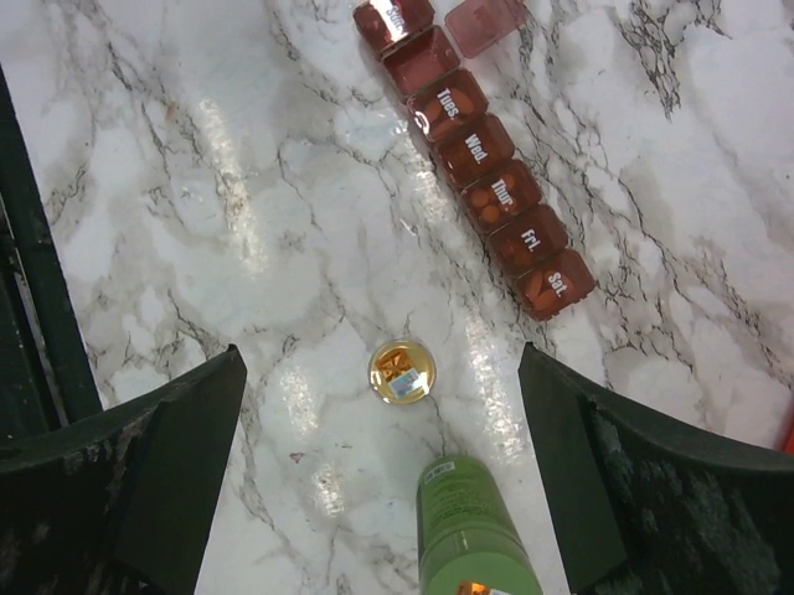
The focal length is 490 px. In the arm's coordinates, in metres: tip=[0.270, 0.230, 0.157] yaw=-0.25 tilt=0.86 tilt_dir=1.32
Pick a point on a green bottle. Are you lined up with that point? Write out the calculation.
Green bottle: at (473, 552)
Going straight down, the gripper lands at: (389, 329)
Error right in the image: about 0.034 m
Error up in the image: about -0.081 m
Image right, in the arm's axes = (cos(yaw), sin(yaw)) = (cos(-0.25), sin(-0.25)) = (0.969, -0.247)
Image up, in the arm's axes = (-sin(yaw), cos(yaw)) = (0.247, 0.969)
Move = error right * image right + error up * image up = 0.034 * (0.969, -0.247) + (-0.081) * (0.247, 0.969) = (0.013, -0.087) m
Target = tip + move = (0.270, 0.230) + (0.013, -0.087) = (0.283, 0.143) m
Length of the move = sqrt(0.013^2 + (-0.087)^2) = 0.088 m
Lined up (within 0.02 m)? 0.088 >= 0.02, so no
